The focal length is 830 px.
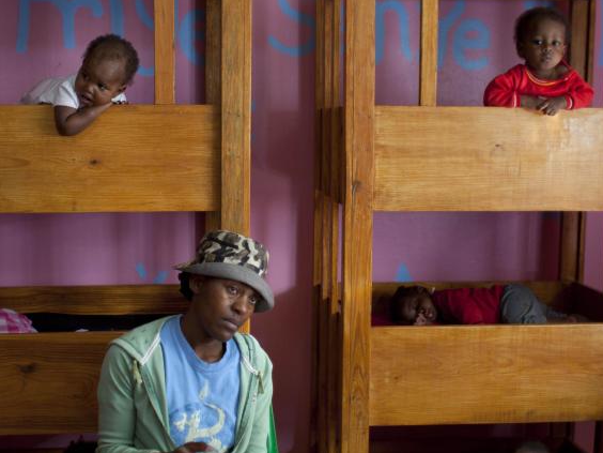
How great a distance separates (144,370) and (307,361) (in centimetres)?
142

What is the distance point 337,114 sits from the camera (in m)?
2.51

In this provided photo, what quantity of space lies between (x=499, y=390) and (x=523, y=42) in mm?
1020

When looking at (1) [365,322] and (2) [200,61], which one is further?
(2) [200,61]

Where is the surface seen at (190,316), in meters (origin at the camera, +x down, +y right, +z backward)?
(0.21, -0.26, -1.90)

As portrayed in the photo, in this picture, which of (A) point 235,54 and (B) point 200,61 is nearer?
(A) point 235,54

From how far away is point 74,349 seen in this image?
220 centimetres

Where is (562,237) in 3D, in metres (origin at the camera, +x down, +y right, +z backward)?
(0.04, 0.98, -3.21)

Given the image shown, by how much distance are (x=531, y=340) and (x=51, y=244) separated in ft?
5.57

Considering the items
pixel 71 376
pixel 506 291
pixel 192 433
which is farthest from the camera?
pixel 506 291

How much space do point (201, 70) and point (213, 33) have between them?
15 centimetres

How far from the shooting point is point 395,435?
11.0 feet

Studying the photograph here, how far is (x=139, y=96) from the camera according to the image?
2.99m

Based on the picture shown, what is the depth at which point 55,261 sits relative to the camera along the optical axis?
3.00 m

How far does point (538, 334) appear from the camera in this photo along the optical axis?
2.42 metres

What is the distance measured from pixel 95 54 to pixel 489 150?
110 centimetres

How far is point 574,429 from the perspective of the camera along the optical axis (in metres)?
3.33

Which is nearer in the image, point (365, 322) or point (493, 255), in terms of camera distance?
point (365, 322)

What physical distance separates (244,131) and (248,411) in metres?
0.74

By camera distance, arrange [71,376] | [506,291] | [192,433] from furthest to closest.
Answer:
1. [506,291]
2. [71,376]
3. [192,433]

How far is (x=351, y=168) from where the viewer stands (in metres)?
2.28

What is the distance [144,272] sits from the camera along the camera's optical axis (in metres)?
3.06

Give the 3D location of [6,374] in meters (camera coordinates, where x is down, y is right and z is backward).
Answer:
(0.40, -0.80, -2.19)
